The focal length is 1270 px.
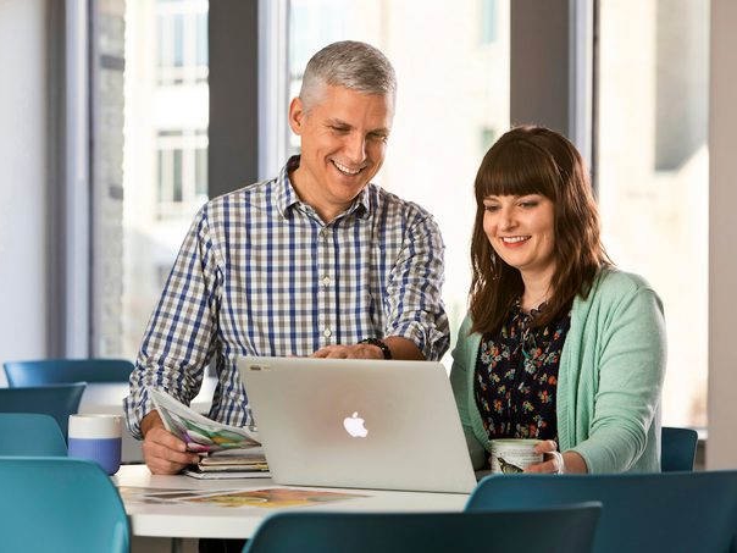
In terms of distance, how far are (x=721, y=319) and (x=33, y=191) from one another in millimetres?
3697

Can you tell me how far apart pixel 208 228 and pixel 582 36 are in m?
2.55

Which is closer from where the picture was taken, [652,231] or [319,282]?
[319,282]

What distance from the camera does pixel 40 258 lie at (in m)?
6.47

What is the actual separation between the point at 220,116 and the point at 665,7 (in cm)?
208

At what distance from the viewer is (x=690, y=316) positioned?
15.3 feet

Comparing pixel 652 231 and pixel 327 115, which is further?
pixel 652 231

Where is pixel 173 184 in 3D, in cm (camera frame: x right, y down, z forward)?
(-93, -44, 609)

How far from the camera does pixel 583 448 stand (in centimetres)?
228

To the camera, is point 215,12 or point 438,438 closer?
point 438,438

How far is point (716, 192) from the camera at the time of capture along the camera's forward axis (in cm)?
412

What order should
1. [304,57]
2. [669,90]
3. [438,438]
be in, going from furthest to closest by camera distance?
[304,57]
[669,90]
[438,438]

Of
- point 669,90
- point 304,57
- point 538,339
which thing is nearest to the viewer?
point 538,339

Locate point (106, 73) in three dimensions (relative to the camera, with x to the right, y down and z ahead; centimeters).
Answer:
(-132, -102, 642)

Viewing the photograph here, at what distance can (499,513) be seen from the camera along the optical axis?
56.1 inches

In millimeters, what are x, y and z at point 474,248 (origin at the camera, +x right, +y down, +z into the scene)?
(233, -62, 2816)

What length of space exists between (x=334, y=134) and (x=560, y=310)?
1.97ft

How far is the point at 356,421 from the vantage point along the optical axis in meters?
2.15

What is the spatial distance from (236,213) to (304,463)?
78 cm

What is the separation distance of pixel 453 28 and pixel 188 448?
127 inches

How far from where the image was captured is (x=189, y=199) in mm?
6020

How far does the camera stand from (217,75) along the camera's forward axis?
18.9ft

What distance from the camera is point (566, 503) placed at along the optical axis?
171cm
